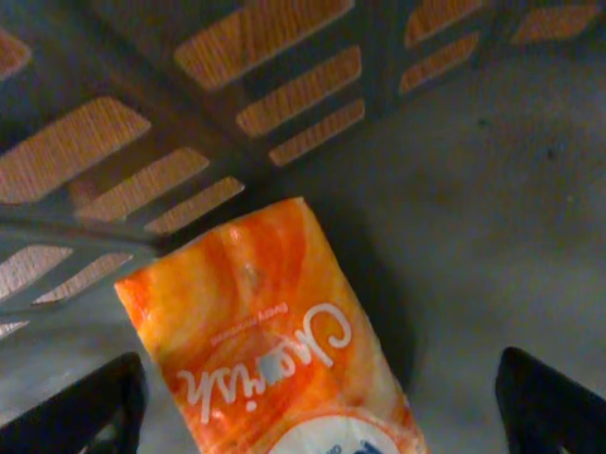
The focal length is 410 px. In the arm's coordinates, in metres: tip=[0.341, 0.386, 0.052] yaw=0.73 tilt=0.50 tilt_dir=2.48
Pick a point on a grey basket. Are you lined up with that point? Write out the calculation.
Grey basket: pixel (551, 189)
Spot straight below the gripper: (320, 372)
Gap right in the image: about 0.063 m
Gap up in the image: about 0.047 m
Image right, in the arm's axes = (cos(yaw), sin(yaw)) = (cos(0.73), sin(0.73)) = (0.745, 0.667)
Image up, in the arm's axes = (-sin(yaw), cos(yaw)) = (-0.667, 0.745)
Move = gap right * image right + gap up * image up = 0.063 * (0.745, 0.667) + 0.047 * (-0.667, 0.745) = (0.016, 0.077) m
Goal = tip + move = (0.341, 0.386) + (0.016, 0.077) = (0.357, 0.463) m
Distance to move = sqrt(0.016^2 + 0.077^2) = 0.079 m
Lined up (within 0.02 m)? 0.079 >= 0.02, so no
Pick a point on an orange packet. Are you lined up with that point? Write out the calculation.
Orange packet: pixel (261, 329)
Spot straight below the gripper: (320, 372)
Gap right in the image: about -0.012 m
Gap up in the image: about 0.012 m
Image right, in the arm's axes = (cos(yaw), sin(yaw)) = (cos(0.73), sin(0.73)) = (0.745, 0.667)
Image up, in the arm's axes = (-sin(yaw), cos(yaw)) = (-0.667, 0.745)
Move = gap right * image right + gap up * image up = -0.012 * (0.745, 0.667) + 0.012 * (-0.667, 0.745) = (-0.017, 0.001) m
Goal = tip + move = (0.341, 0.386) + (-0.017, 0.001) = (0.324, 0.387) m
Distance to move = sqrt((-0.017)^2 + 0.001^2) = 0.017 m
Lined up (within 0.02 m)? 0.017 < 0.02, so yes
